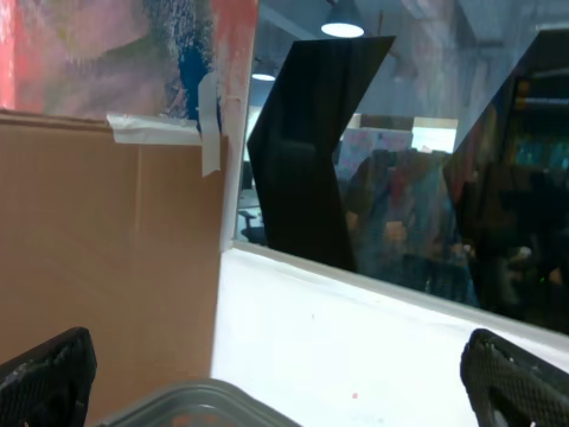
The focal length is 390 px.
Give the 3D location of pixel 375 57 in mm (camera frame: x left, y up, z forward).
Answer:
(-163, 282, 697)

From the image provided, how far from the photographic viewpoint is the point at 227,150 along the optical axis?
0.804 meters

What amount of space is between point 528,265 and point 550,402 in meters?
0.619

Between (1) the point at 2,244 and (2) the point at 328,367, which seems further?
(2) the point at 328,367

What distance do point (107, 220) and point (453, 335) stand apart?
1.904 feet

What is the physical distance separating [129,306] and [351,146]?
496mm

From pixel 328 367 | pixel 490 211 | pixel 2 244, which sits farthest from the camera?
pixel 328 367

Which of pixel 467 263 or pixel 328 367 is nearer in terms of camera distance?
pixel 467 263

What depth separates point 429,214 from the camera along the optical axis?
0.664 m

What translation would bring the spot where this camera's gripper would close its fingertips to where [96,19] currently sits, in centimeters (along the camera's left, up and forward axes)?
(26.4, 30.9, 44.1)

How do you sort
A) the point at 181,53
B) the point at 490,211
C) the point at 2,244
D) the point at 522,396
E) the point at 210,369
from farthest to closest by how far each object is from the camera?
1. the point at 210,369
2. the point at 181,53
3. the point at 490,211
4. the point at 2,244
5. the point at 522,396

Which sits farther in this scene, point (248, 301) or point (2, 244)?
point (248, 301)

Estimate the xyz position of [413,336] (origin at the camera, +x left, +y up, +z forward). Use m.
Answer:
(-0.216, -0.207, 0.653)

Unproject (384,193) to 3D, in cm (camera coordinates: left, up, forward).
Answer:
(-18.1, 3.6, 70.4)

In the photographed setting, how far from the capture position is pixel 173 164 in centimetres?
69.6

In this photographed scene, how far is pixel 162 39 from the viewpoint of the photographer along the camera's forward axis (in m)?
0.631

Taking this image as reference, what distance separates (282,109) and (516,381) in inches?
30.60

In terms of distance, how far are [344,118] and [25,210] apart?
544 millimetres

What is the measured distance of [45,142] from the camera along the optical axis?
50.7cm

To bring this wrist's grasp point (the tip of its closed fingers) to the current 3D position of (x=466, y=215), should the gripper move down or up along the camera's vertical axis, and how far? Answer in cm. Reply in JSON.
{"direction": "up", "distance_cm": 3.1}

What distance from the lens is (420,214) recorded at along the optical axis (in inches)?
26.49

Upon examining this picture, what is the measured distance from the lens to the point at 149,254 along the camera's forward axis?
68.4 centimetres

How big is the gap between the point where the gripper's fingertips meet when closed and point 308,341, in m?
0.708

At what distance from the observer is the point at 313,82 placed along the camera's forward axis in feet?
2.515

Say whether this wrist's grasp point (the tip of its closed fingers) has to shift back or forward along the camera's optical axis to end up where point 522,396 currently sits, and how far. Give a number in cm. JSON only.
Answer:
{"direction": "back", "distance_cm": 2.1}

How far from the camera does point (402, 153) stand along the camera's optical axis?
0.682 metres

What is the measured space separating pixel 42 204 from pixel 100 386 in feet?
1.097
